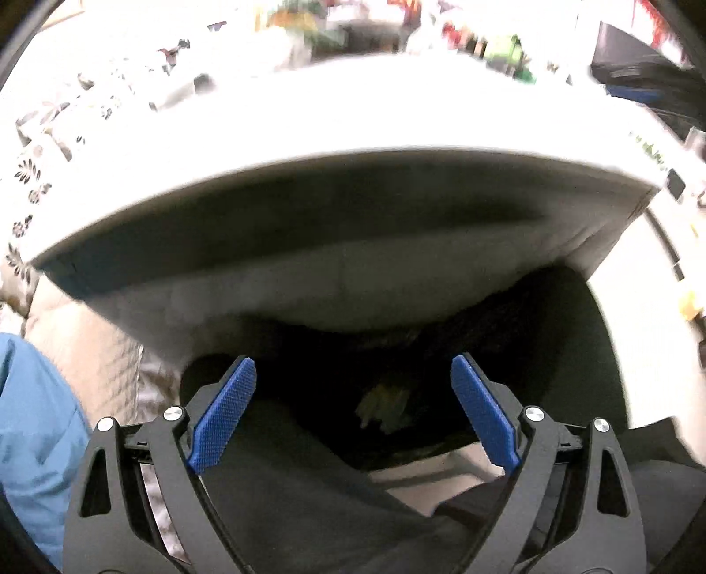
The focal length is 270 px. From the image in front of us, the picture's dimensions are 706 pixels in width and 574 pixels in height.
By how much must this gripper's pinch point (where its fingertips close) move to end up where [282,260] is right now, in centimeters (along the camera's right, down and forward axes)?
(-4.7, -5.3, 4.2)

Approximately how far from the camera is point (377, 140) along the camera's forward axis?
117 millimetres

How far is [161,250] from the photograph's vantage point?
131 millimetres

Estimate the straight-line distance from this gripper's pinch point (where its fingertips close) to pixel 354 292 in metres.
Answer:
0.114

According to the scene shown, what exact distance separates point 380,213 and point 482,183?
6.5 centimetres

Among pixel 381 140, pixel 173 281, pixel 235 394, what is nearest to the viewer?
pixel 235 394

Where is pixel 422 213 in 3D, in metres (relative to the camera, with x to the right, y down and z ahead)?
(0.041, -0.046, 0.158)

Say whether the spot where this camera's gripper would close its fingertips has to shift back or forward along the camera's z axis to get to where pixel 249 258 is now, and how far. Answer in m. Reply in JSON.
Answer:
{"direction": "forward", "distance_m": 0.031}

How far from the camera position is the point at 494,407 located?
74mm

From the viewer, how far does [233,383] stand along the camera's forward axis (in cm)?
9.2

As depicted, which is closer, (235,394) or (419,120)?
(235,394)

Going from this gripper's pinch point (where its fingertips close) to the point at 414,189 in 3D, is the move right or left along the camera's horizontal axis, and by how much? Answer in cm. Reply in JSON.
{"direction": "right", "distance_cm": 3.3}

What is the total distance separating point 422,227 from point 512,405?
126mm

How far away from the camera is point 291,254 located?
170mm

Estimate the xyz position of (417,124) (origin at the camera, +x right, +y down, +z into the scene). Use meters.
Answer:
(0.034, -0.091, 0.128)

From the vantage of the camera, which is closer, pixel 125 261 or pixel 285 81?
pixel 125 261

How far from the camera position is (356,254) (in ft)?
0.607

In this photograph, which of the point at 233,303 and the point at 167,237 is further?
the point at 233,303

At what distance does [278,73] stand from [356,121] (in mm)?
147

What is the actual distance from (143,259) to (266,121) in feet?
0.375

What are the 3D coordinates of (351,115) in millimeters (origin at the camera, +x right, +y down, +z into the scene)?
(-2, -98, 132)

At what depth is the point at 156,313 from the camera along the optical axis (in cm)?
19.3

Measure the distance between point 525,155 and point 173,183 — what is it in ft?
0.633

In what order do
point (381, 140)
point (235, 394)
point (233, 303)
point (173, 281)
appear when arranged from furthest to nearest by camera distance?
point (233, 303) → point (173, 281) → point (381, 140) → point (235, 394)

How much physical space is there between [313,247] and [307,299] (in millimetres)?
74

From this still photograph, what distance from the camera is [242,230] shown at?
0.455 ft

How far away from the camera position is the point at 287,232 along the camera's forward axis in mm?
150
